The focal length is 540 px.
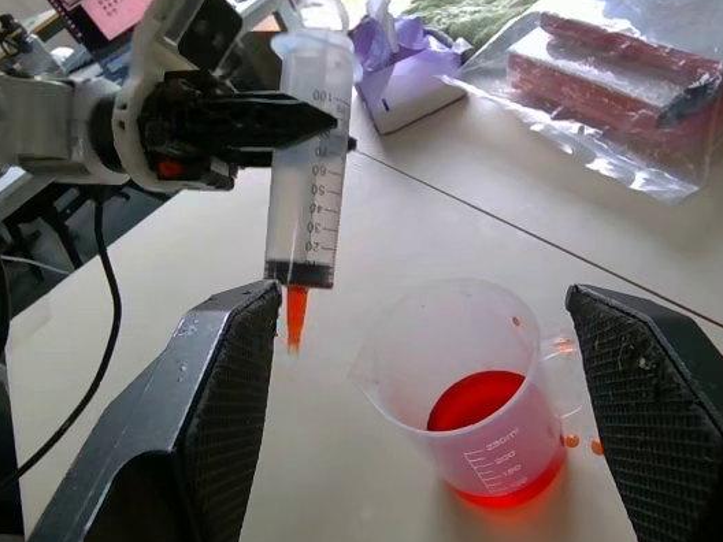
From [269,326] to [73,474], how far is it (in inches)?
1.51

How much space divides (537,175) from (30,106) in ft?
1.070

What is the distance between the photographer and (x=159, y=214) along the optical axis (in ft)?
2.025

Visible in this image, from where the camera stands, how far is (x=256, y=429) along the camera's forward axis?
8.2 centimetres

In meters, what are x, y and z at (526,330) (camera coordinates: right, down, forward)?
(0.070, 0.025, 0.228)

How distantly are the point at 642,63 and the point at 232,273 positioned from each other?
1.167 feet

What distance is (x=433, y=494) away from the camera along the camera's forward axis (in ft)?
0.906

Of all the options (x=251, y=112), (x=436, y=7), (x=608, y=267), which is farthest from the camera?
(x=436, y=7)

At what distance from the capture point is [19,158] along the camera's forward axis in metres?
0.299

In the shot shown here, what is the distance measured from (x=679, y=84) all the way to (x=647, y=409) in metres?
0.342

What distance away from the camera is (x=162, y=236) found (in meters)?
0.580

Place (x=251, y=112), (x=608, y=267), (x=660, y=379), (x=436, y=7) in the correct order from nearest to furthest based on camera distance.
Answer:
(x=660, y=379) → (x=251, y=112) → (x=608, y=267) → (x=436, y=7)

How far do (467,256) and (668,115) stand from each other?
156 mm

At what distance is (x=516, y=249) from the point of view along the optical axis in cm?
36.2

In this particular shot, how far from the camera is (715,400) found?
0.201 feet

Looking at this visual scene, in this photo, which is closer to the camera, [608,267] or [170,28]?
[170,28]

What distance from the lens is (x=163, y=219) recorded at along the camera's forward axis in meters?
0.604

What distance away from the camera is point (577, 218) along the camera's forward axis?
358 mm

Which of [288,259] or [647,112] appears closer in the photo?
[288,259]

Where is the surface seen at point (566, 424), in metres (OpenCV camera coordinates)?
(0.104, 0.078, 0.272)

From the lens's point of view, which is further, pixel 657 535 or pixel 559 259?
pixel 559 259

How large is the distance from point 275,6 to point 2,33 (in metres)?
0.720

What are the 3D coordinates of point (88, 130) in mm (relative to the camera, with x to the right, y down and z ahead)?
(-147, -75, 295)
